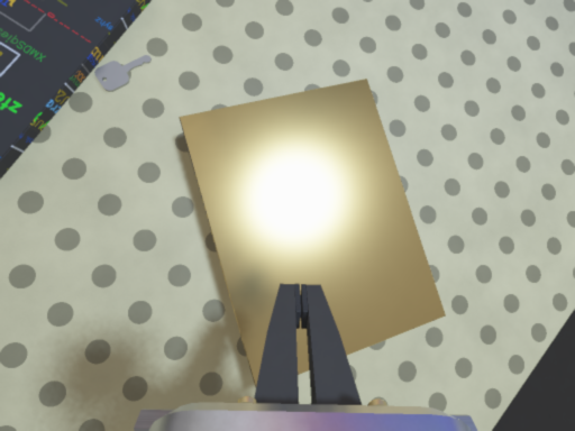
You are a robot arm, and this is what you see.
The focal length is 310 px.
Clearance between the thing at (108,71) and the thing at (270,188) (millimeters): 70
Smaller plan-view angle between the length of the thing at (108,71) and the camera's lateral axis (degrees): 35
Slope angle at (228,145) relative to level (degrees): 0
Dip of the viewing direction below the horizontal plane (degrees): 78
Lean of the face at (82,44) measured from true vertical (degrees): 90
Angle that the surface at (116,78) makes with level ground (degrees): 0
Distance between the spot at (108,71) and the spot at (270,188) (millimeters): 189
